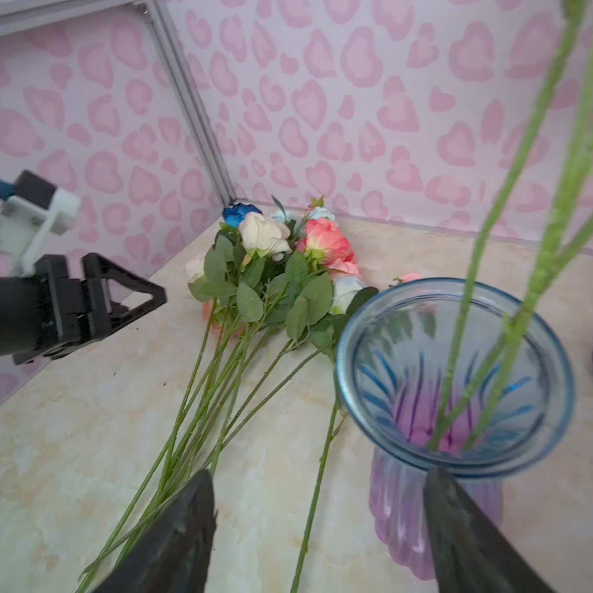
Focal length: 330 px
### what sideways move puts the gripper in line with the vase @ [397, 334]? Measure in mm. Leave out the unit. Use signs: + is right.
48

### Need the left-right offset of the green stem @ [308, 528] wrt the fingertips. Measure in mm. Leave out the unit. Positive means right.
-6

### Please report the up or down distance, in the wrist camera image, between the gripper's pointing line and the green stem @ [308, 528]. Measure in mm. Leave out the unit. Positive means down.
224

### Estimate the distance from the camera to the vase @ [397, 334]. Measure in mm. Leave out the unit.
192

